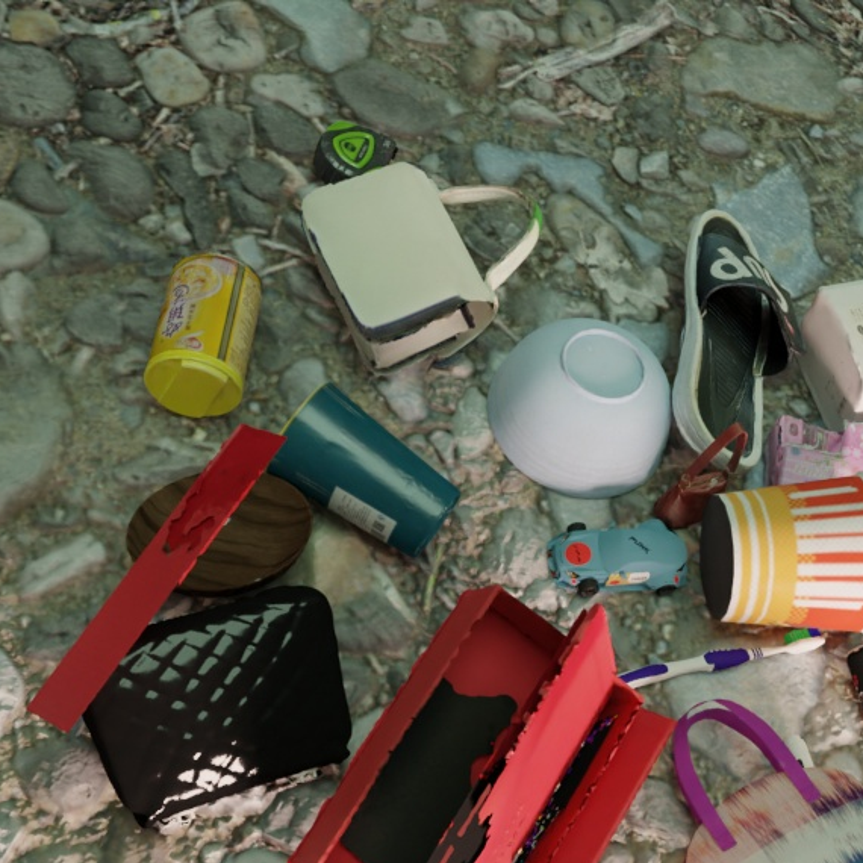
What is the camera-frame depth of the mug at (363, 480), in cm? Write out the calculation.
Edge pixels: (289, 419), (442, 524)
True span parallel to the image plane ≈ 13.1 cm
Apparent span = √((442 − 289)² + (524 − 419)²) = 186 px
Focal length ≈ 1390 px
Depth = focal length × true span ÷ apparent span = 1390 × 13.1 ÷ 186 = 97.9 cm
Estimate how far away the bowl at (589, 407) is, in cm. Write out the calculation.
Edge pixels: (486, 407), (670, 407)
True span parallel to the image plane ≈ 14.2 cm
Apparent span = 670 − 486 = 184 px
Depth = focal length × true span ÷ apparent span = 1390 × 14.2 ÷ 184 = 107.3 cm
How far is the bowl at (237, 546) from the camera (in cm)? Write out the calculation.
Edge pixels: (125, 536), (311, 533)
True span parallel to the image plane ≈ 12.4 cm
Apparent span = √((311 − 125)² + (536 − 533)²) = 186 px
Depth = focal length × true span ÷ apparent span = 1390 × 12.4 ÷ 186 = 92.7 cm
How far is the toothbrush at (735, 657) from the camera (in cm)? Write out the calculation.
Edge pixels: (622, 680), (825, 636)
True span parallel to the image plane ≈ 15.3 cm
Apparent span = √((825 − 622)² + (680 − 636)²) = 208 px
Depth = focal length × true span ÷ apparent span = 1390 × 15.3 ÷ 208 = 102.2 cm
